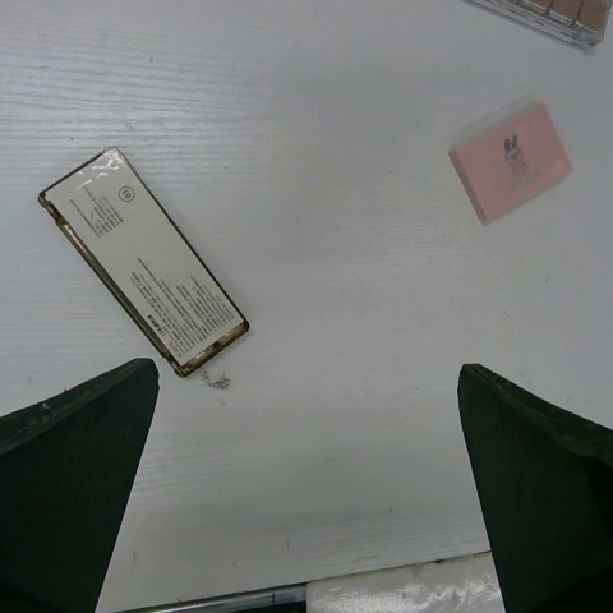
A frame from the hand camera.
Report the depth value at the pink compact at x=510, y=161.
13 in
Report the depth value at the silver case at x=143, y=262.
11 in
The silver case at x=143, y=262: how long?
5 in
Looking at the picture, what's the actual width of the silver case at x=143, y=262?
2 in
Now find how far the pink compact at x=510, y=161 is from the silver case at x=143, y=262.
9 in
